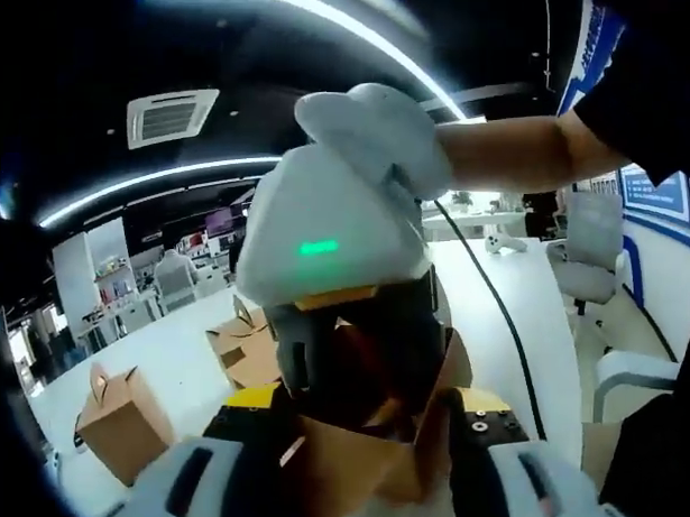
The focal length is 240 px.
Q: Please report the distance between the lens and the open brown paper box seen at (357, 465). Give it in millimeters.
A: The distance between the lens and the open brown paper box seen at (357, 465) is 67 millimeters.
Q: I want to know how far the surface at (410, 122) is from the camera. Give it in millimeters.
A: The distance between the camera and the surface at (410, 122) comes out to 64 millimeters.
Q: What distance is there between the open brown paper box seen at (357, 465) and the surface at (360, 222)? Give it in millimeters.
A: The segment joining the open brown paper box seen at (357, 465) and the surface at (360, 222) has a length of 93 millimeters.
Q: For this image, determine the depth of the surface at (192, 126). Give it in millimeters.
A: The surface at (192, 126) has a depth from the camera of 1896 millimeters.
